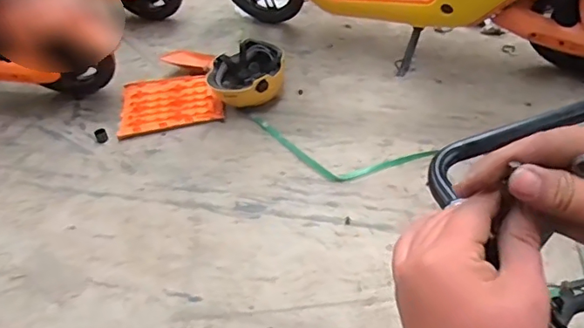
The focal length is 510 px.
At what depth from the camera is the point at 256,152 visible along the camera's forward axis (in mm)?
1431

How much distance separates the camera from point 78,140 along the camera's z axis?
5.074ft

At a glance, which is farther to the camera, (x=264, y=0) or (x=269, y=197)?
(x=264, y=0)

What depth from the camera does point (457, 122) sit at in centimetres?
146.2

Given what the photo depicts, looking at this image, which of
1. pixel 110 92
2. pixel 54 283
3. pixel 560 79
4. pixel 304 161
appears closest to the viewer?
pixel 54 283

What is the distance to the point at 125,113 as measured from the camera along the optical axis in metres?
1.63

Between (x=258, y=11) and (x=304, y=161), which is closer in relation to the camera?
(x=304, y=161)

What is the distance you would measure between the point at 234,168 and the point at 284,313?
1.526ft

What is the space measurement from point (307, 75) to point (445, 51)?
49.0 cm

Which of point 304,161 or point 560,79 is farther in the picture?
point 560,79

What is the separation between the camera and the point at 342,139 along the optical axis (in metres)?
1.44

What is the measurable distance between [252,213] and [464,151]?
87.8 cm

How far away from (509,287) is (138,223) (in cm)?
112.7

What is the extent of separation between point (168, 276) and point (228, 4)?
4.765 feet

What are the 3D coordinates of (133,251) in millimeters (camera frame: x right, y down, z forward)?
(-379, 210, 1217)

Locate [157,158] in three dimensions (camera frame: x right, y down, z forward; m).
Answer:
(-0.387, -0.016, 1.461)

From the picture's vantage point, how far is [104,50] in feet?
6.33

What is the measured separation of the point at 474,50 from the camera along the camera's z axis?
1749 millimetres

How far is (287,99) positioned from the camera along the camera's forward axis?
1.64 metres

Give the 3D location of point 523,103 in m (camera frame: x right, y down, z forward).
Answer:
(0.692, -0.181, 1.518)

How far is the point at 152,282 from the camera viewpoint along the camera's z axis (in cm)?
115.8

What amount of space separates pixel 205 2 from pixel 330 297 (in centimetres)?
156.5

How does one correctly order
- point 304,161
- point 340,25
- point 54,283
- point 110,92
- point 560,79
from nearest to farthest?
point 54,283 < point 304,161 < point 560,79 < point 110,92 < point 340,25
